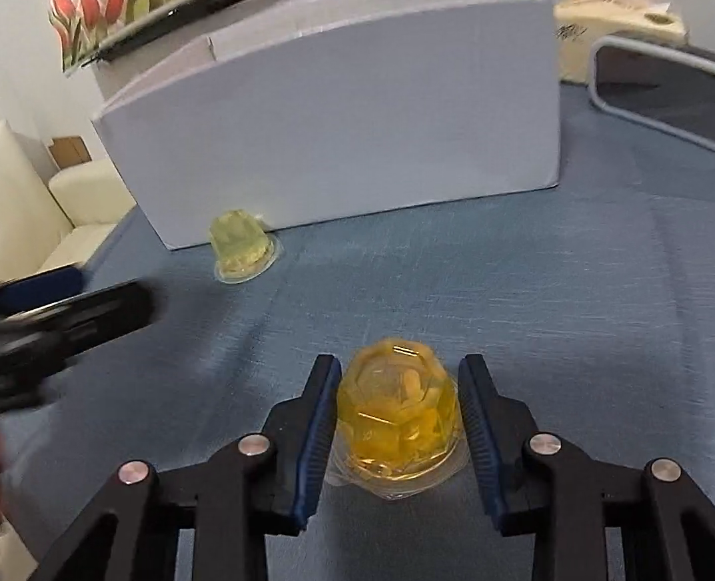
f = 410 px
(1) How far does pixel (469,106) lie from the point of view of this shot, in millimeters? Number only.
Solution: 192
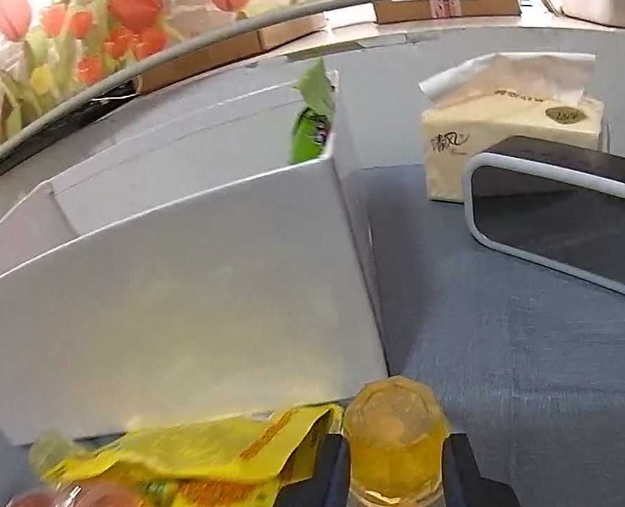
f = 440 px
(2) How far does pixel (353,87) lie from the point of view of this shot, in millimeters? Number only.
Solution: 482
